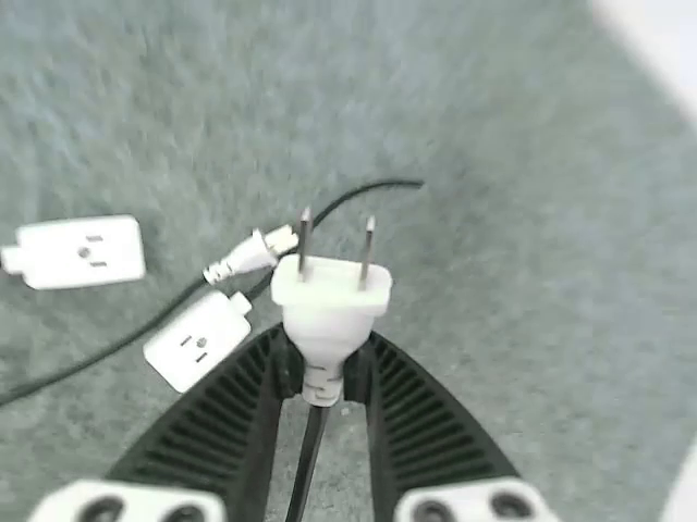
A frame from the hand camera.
Query: Given the spot at pixel (565,407) and the two-prong plug at (328,299), return the one closer to the camera. Answer in a sentence.
Result: That's the two-prong plug at (328,299).
Query: how far away is the spot at pixel (129,19) from the camera in this shot
I need it in cm. A rough figure will do. Tell me briefly.
Result: About 25 centimetres from the camera.
Query: Which object lies further away from the lens, the spot at pixel (363,119) or the spot at pixel (76,173)? Tell me briefly.
Result: The spot at pixel (363,119).
Query: The spot at pixel (26,78) is less than 18 centimetres from camera, true? Write 1 for yes and 0 for no.
Result: 0
Query: What is the depth value of the spot at pixel (268,407) in cm? A rough figure will do. Tell me briefly.
Result: Maybe 10 centimetres.
Query: depth of the spot at pixel (534,103)
I need it in cm. A rough figure will do. Tell me briefly.
Result: Roughly 35 centimetres.
